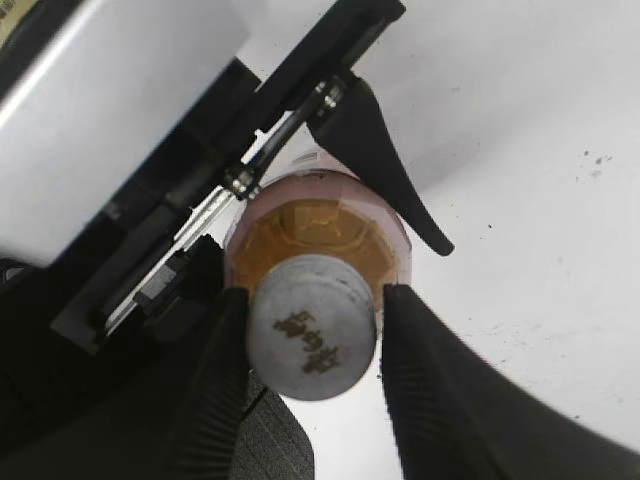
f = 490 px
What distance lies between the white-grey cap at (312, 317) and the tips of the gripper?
roughly 0.7 inches

